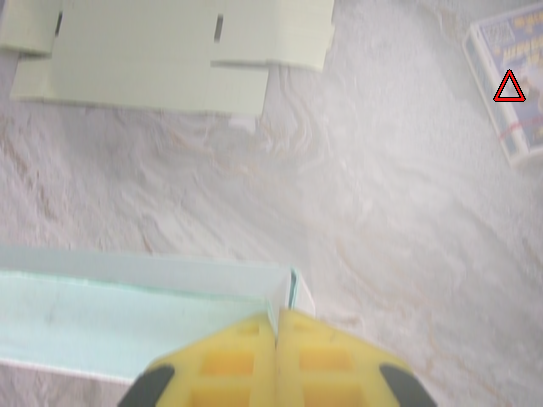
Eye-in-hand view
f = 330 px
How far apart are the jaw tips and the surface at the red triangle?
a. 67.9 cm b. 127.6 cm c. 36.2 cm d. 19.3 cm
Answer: d
